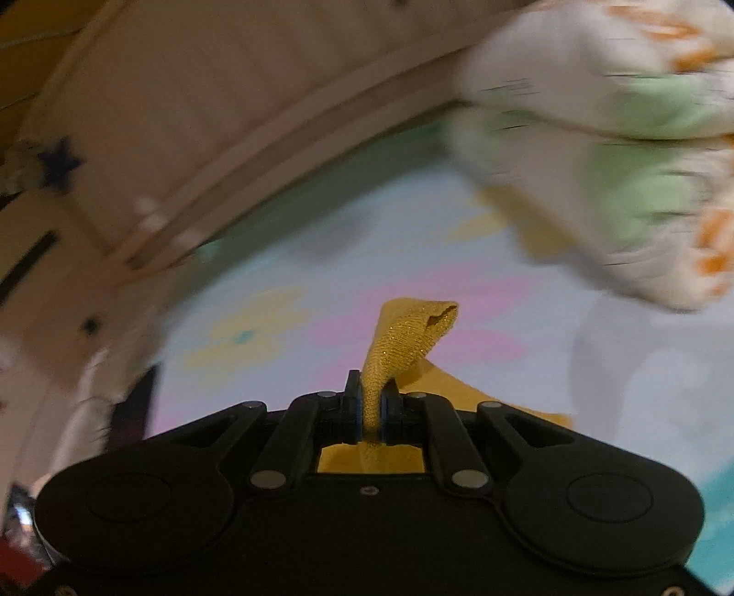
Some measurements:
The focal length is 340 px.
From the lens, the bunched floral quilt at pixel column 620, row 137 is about 0.241m away.
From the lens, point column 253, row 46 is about 0.758m away.
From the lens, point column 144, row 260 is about 1.132m away.
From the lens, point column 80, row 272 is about 0.978m away.
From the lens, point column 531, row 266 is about 0.388m away.
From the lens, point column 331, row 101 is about 0.874m away.
